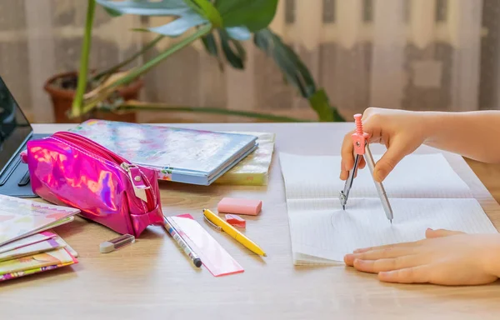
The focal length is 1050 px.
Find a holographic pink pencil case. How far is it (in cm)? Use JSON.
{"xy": [93, 182], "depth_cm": 108.6}
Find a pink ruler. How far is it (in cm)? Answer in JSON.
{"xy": [205, 246], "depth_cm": 103.6}
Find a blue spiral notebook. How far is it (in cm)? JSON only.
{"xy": [172, 148], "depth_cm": 125.9}
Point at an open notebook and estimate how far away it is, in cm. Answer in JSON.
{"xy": [364, 209], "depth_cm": 112.2}
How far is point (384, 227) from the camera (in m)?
1.074
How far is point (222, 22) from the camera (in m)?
1.595
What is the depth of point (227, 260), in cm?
100.5
